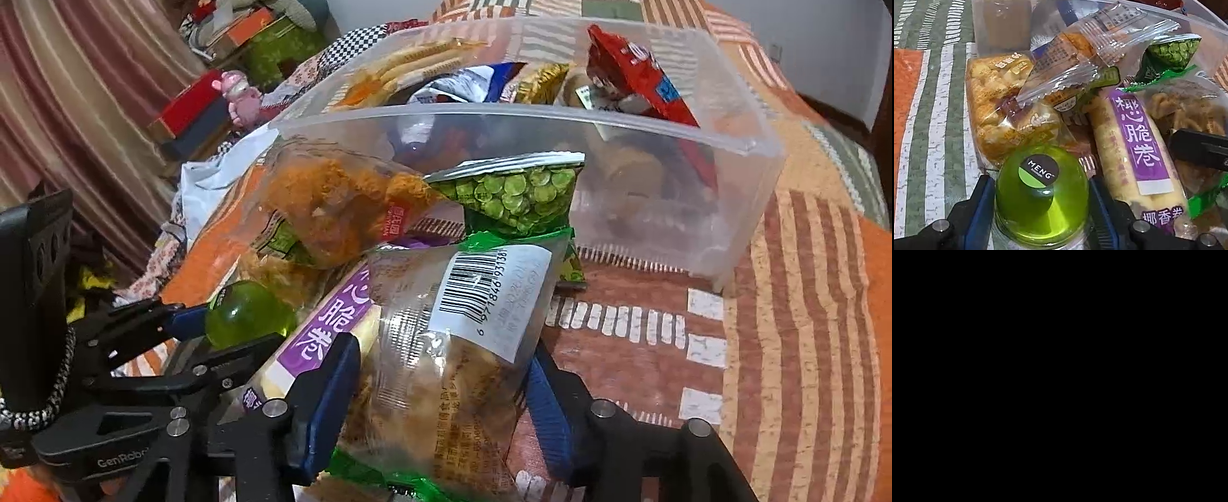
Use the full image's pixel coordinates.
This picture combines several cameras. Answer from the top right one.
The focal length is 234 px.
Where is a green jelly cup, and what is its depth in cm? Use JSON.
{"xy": [1042, 203], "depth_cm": 9.3}
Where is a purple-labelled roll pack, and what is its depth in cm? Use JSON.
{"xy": [1137, 150], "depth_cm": 12.3}
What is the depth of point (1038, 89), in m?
0.113
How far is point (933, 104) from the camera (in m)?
0.161
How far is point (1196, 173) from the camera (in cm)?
11.3
